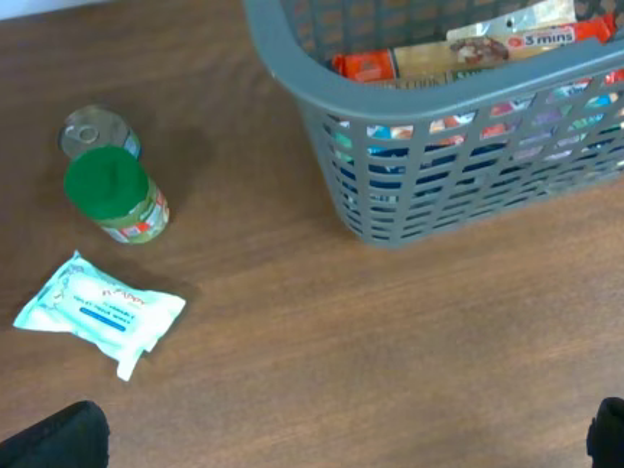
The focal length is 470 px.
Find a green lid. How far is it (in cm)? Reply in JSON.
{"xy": [106, 175], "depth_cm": 41.8}
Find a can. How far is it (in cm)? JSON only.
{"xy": [96, 129], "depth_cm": 49.5}
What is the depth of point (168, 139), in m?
0.531
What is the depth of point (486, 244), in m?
0.487
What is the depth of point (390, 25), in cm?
50.3
